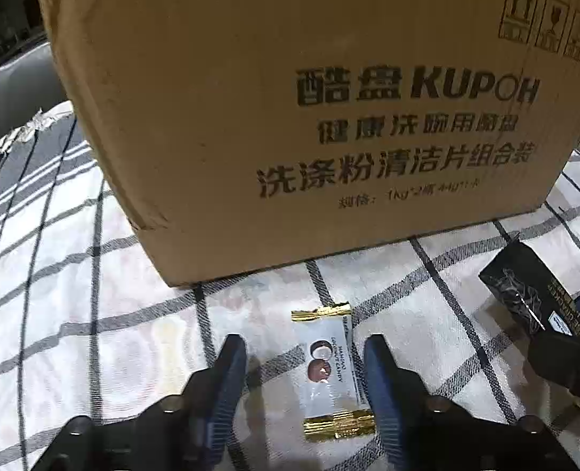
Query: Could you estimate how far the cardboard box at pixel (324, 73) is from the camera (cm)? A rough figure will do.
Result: 9 centimetres
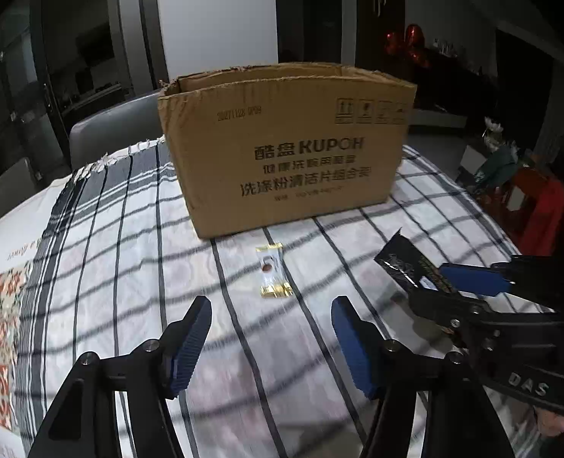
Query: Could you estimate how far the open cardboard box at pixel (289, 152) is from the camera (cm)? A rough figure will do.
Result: 19 centimetres
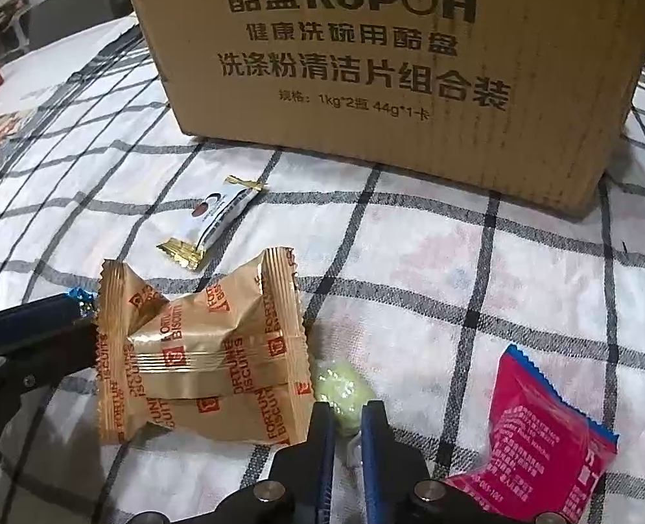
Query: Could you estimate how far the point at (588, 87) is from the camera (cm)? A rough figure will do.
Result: 11 centimetres
